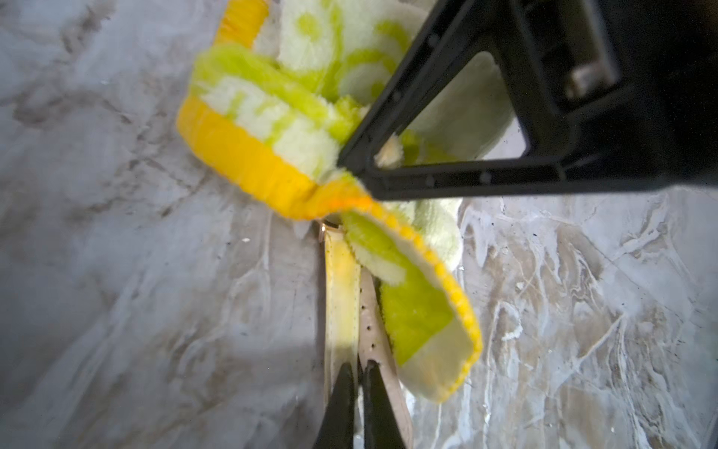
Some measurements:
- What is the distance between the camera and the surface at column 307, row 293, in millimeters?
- About 97 mm
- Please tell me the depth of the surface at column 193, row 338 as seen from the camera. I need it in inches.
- About 3 in
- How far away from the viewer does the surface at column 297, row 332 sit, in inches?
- About 4 in
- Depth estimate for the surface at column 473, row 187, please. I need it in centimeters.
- About 7 cm
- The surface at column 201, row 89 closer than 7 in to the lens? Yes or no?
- Yes
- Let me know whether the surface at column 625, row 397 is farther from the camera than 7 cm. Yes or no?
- Yes
